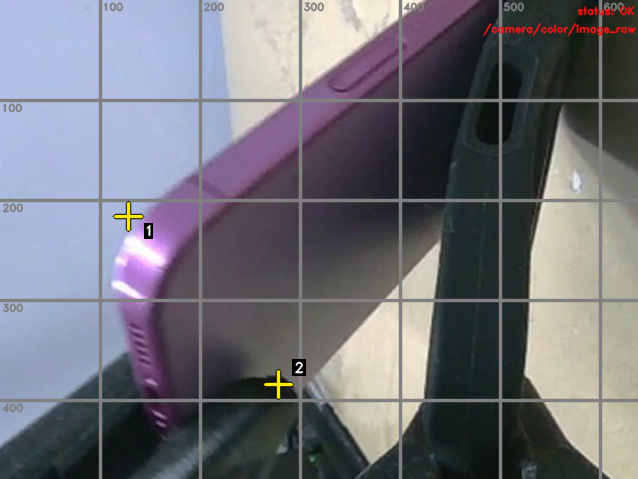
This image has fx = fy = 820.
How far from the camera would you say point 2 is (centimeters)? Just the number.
14.4

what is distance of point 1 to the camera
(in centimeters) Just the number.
73.1

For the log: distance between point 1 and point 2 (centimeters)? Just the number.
60.6

